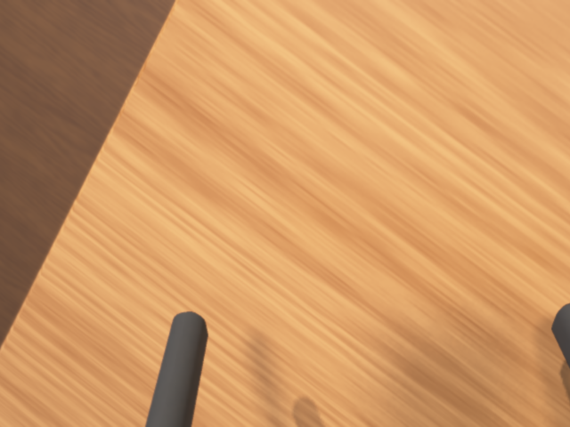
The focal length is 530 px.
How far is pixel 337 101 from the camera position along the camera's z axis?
0.151 meters

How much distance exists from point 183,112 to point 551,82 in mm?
105

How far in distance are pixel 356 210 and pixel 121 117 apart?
81 mm

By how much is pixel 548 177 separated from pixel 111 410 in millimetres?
180

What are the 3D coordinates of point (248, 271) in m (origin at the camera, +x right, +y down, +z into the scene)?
(-0.012, 0.019, 0.176)

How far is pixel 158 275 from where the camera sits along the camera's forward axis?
0.614 ft

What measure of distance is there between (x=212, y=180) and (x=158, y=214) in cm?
2.4

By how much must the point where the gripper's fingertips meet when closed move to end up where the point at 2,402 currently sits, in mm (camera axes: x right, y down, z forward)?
(-142, 53, 99)

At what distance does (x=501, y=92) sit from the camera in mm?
137

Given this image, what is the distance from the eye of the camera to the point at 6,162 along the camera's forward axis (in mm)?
1279

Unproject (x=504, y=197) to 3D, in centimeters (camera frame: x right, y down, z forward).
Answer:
(6.1, -0.5, 14.4)

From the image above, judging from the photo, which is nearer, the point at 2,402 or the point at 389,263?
the point at 389,263

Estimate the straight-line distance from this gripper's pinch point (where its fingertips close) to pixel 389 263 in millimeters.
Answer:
33

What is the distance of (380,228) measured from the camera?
15.8 cm

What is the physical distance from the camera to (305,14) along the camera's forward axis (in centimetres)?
14.7

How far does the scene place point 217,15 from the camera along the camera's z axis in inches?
6.08

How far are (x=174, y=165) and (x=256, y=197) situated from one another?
0.029 meters

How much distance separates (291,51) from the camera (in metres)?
0.151

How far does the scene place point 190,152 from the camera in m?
0.170

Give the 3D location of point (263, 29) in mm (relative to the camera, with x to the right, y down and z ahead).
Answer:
(-6, -52, 152)

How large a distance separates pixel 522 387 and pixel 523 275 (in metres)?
0.037
